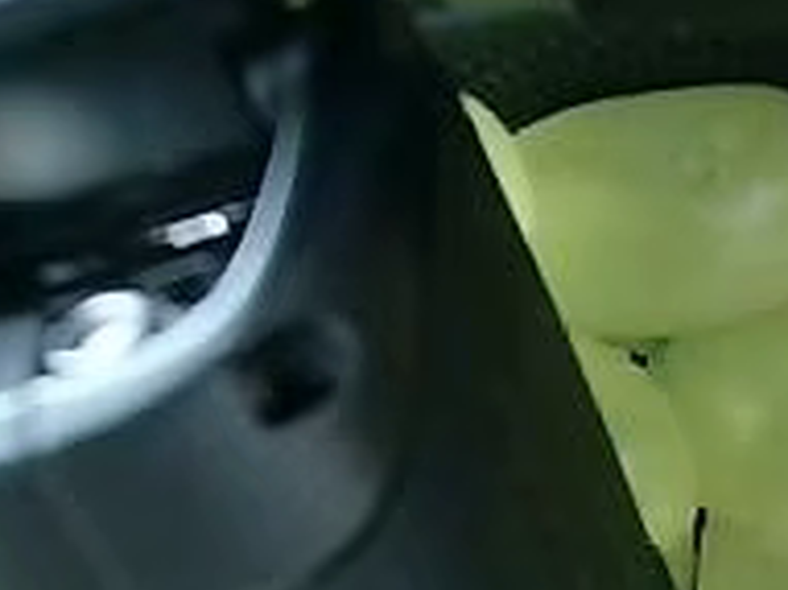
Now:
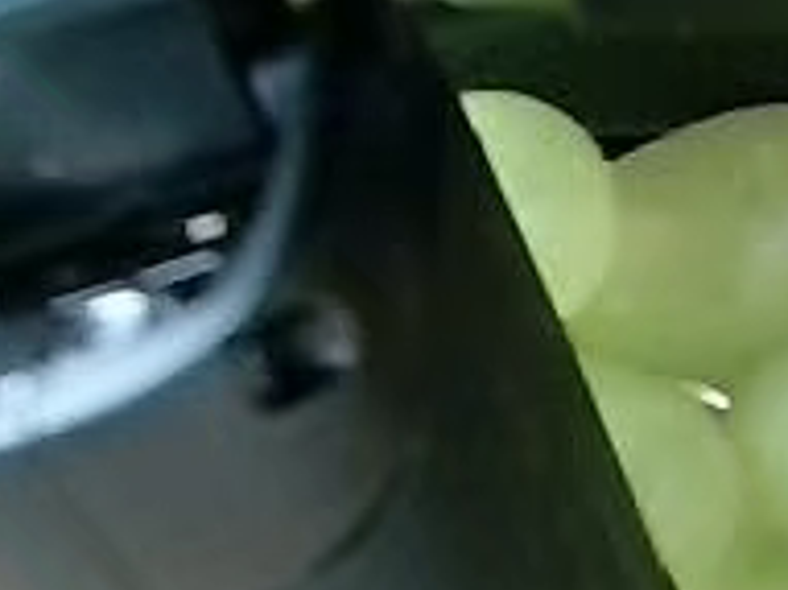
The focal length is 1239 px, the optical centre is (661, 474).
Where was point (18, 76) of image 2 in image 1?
on the gripper
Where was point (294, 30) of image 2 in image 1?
on the gripper
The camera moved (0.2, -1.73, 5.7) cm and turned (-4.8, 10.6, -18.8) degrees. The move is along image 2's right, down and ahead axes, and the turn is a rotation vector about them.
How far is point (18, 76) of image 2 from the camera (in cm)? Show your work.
Match in image 1: it moves with the camera, so can't triangulate
Depth by eye ≈ 5.1 cm
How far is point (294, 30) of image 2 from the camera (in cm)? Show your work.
Match in image 1: it moves with the camera, so can't triangulate
Depth by eye ≈ 5.4 cm
